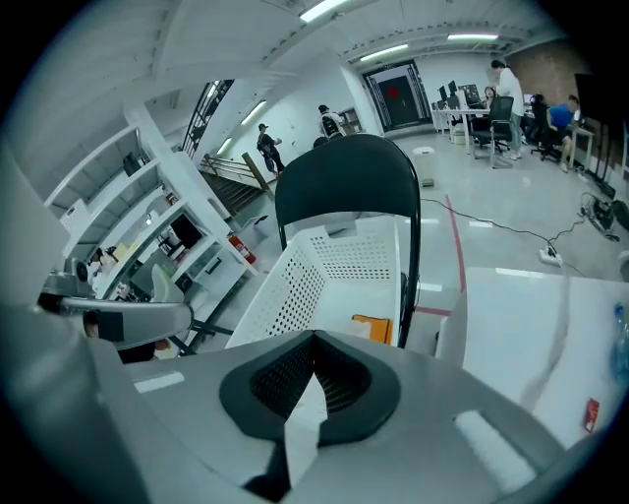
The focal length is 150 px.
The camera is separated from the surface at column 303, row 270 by 0.41 meters.
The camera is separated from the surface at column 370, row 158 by 0.27 meters.
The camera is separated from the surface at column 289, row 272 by 0.36 meters.
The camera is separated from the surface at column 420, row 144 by 2.53 meters.
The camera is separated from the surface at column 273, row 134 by 3.66 meters.
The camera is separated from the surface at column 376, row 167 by 0.27 meters.
